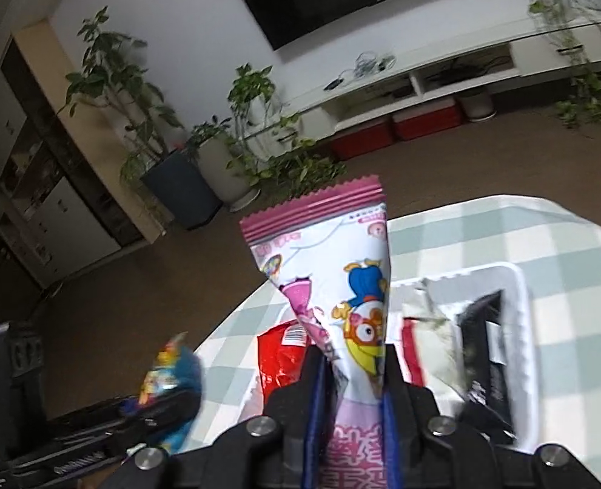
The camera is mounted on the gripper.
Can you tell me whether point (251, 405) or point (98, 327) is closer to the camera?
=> point (251, 405)
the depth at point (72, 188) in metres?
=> 2.87
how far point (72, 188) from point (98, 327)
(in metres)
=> 1.37
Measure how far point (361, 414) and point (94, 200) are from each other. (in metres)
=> 3.37
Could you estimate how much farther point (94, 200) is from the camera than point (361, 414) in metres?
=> 2.79
